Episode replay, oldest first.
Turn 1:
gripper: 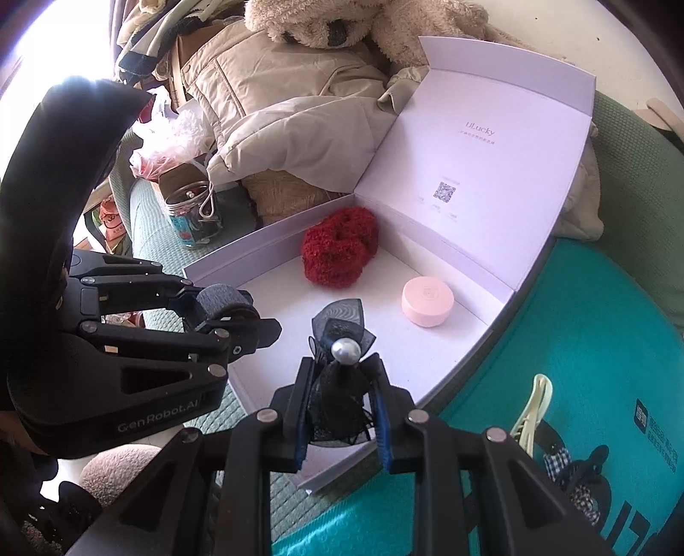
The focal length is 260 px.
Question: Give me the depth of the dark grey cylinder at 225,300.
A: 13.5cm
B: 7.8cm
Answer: A: 13.5cm

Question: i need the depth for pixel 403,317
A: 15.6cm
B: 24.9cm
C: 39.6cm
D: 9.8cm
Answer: B: 24.9cm

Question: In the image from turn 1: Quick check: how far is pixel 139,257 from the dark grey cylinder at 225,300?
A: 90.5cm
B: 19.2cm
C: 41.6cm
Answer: C: 41.6cm

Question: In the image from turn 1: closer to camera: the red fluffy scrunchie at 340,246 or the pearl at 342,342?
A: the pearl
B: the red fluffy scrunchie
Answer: A: the pearl

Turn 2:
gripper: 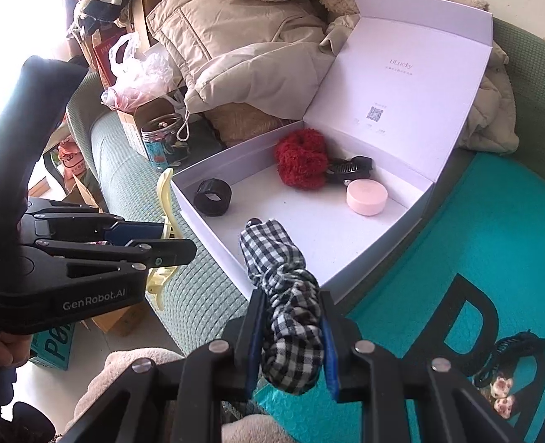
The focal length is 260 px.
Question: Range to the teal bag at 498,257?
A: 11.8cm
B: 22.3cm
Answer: B: 22.3cm

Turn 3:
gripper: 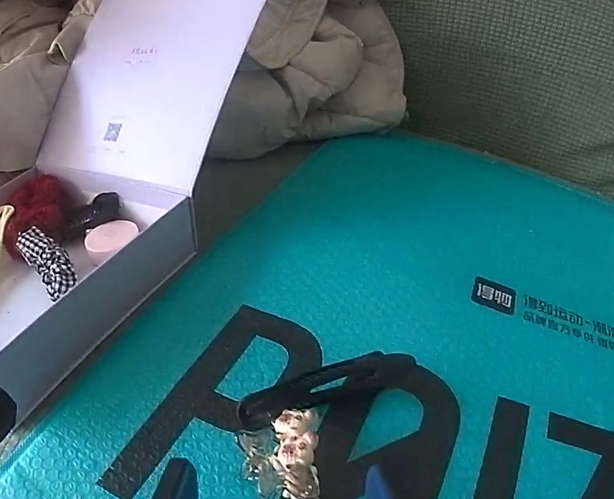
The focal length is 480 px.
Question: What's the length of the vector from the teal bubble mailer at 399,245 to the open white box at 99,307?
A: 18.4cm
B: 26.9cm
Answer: B: 26.9cm

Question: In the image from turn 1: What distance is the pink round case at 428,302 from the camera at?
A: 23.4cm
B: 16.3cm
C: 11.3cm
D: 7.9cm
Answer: A: 23.4cm

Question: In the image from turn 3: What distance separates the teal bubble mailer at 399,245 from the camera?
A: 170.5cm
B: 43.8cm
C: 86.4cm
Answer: B: 43.8cm

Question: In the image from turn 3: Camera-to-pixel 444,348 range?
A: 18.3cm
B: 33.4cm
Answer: B: 33.4cm

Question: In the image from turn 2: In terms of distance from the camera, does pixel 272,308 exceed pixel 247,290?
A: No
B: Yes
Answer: A: No

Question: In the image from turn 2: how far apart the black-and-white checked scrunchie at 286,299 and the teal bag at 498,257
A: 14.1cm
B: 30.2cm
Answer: B: 30.2cm

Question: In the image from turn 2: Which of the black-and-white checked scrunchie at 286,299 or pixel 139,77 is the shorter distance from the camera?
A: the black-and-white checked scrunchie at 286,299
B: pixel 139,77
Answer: A: the black-and-white checked scrunchie at 286,299

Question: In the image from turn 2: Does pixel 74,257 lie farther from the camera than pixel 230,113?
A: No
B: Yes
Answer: A: No

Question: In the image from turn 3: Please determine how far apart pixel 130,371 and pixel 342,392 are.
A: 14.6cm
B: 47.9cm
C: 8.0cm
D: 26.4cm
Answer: A: 14.6cm

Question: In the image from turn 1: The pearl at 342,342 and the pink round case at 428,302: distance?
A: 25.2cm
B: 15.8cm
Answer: B: 15.8cm

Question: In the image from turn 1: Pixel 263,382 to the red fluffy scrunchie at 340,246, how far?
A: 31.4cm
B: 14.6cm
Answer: B: 14.6cm

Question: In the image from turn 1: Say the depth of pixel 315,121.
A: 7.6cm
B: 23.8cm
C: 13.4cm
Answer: B: 23.8cm

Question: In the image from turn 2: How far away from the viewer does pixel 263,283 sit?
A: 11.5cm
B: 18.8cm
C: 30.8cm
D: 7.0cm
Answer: A: 11.5cm

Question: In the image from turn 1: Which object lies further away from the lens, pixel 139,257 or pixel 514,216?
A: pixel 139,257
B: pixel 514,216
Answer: A: pixel 139,257

